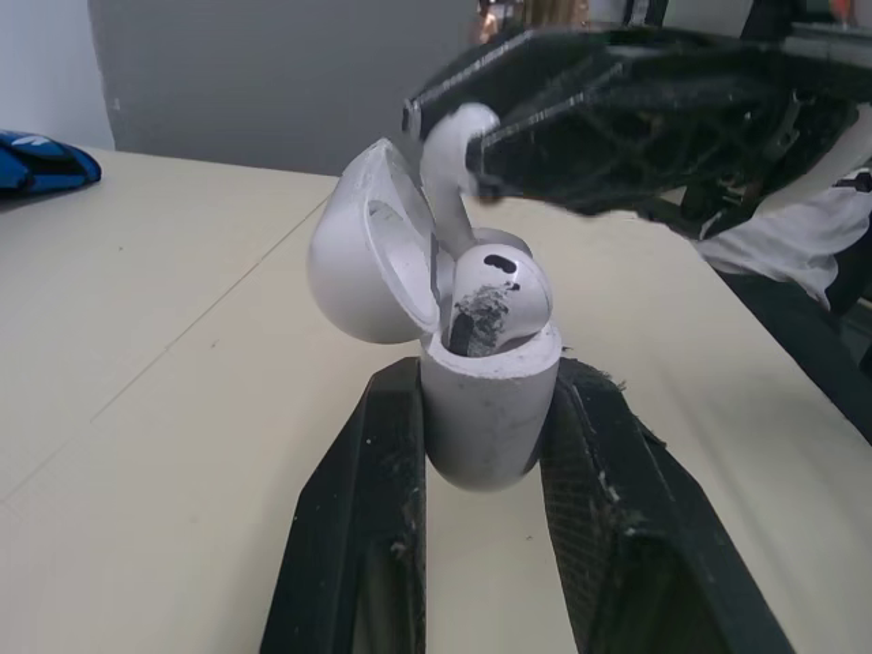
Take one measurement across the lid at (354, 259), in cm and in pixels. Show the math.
Actual span ≈ 2.1 cm
Endpoints: (308, 280), (434, 223)
Span in the image = sqrt((434 - 308)^2 + (280 - 223)^2) = 138 px
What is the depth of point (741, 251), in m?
0.948
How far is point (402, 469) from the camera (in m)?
0.064
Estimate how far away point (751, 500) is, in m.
0.250
